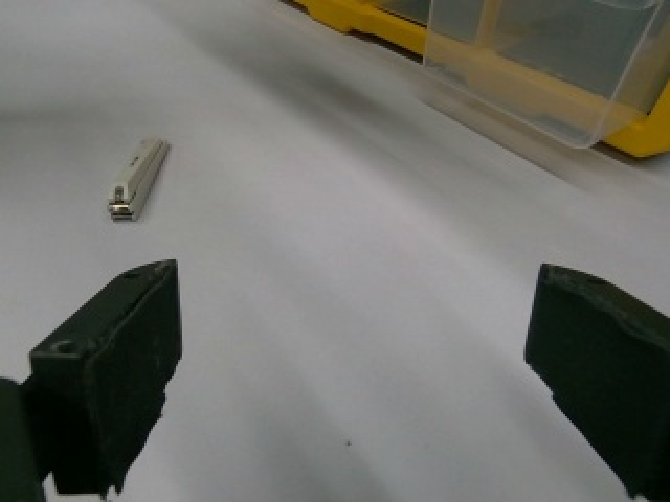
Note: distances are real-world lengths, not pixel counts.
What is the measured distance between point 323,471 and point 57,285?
5.68 inches

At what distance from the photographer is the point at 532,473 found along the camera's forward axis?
0.484ft

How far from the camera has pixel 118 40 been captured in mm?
394

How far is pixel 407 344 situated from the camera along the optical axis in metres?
0.180

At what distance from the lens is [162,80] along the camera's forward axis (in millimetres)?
340

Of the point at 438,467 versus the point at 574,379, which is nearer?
the point at 574,379

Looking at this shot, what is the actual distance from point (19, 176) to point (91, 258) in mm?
94

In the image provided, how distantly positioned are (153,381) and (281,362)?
3.75 inches

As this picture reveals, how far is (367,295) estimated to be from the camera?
0.645 ft

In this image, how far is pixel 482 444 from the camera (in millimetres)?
154

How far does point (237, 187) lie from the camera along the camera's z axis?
24.8 centimetres

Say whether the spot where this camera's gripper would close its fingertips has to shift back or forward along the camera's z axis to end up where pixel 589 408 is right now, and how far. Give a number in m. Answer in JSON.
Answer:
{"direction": "back", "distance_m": 0.029}

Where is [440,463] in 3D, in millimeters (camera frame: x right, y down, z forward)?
(34, 69, 149)

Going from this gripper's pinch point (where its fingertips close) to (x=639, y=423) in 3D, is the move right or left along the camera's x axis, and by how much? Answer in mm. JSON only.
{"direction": "right", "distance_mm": 45}

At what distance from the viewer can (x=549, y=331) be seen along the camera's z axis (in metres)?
0.093

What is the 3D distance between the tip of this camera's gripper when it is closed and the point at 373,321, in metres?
0.079

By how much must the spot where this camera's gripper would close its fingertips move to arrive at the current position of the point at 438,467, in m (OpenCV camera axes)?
(0.031, 0.061, 0.035)

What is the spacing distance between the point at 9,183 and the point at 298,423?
222 mm

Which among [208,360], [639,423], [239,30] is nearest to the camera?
[639,423]

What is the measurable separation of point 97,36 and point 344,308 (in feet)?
1.237

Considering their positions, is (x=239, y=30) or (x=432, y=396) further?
(x=239, y=30)

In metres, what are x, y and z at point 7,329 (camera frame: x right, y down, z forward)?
(-0.138, 0.033, 0.182)

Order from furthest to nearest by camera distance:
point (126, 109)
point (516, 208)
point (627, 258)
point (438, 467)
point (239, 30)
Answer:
point (239, 30)
point (126, 109)
point (516, 208)
point (627, 258)
point (438, 467)

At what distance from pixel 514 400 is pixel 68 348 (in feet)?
0.489

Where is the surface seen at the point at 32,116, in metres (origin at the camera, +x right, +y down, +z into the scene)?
(-0.212, -0.094, 0.304)

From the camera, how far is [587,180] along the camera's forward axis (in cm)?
25.5

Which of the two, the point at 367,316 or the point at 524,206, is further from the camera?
the point at 524,206
